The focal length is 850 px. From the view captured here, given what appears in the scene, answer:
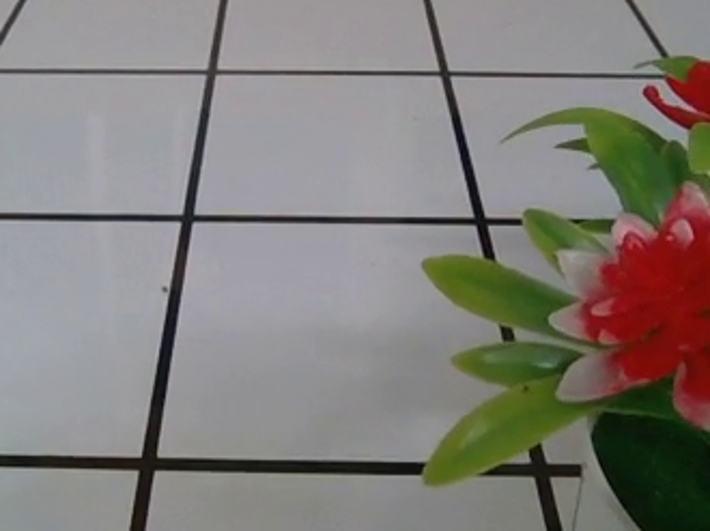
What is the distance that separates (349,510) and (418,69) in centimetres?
22.0

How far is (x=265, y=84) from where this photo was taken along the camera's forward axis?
0.356 m

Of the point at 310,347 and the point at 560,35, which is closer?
the point at 310,347

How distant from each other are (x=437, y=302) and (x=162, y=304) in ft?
0.276

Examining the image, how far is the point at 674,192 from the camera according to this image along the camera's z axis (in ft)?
0.412

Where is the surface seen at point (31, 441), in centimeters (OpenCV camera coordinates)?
(-8.5, 4.6, 21.5)

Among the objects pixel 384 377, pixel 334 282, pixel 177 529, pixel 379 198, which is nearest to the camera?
pixel 177 529

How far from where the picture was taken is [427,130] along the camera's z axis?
334 mm

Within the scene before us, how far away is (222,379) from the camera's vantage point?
23.5 centimetres

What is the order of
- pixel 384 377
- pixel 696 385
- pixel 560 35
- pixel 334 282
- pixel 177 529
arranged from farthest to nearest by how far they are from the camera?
pixel 560 35 > pixel 334 282 > pixel 384 377 > pixel 177 529 > pixel 696 385

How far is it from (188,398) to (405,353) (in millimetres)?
63

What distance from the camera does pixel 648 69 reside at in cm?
37.8

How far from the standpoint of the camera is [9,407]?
0.223 metres

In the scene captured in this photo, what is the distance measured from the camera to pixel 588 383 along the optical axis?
0.114 m

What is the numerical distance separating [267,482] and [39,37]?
0.856ft

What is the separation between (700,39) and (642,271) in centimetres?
33.1

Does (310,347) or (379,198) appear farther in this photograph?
(379,198)

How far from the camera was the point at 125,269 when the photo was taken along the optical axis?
266mm

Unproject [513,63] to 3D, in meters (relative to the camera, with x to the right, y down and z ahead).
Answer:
(0.068, -0.088, 0.379)

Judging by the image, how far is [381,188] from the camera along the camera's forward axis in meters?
0.305

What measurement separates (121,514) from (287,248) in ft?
0.352

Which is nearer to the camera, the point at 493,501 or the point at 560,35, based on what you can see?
the point at 493,501

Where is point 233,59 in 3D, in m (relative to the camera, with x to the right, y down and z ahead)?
(-0.054, -0.091, 0.370)
